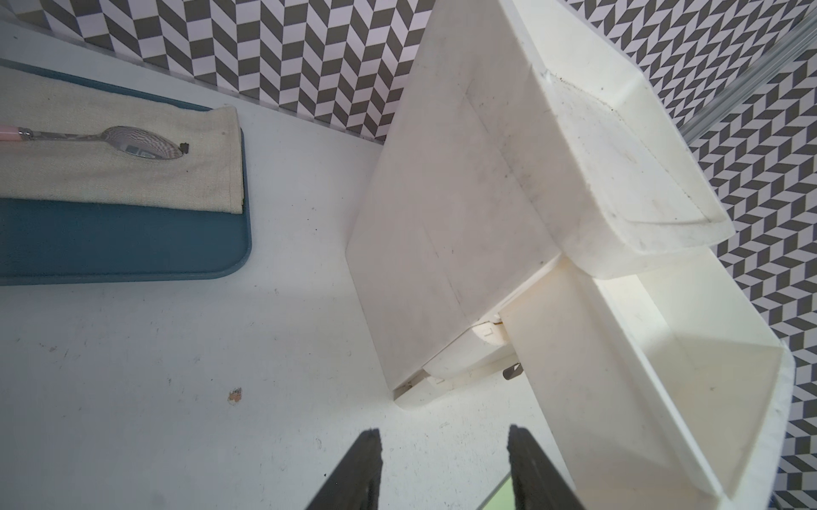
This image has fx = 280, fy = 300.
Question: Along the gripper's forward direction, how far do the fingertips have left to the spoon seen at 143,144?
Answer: Around 0.246 m forward.

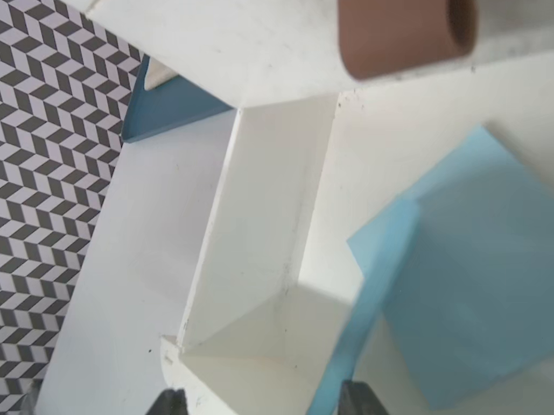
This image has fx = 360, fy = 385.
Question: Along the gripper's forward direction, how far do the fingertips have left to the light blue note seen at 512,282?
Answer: Around 0.041 m forward.

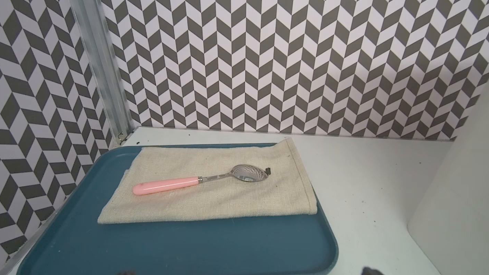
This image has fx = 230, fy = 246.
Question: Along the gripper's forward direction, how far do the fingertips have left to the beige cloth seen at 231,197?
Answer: Around 0.171 m forward.

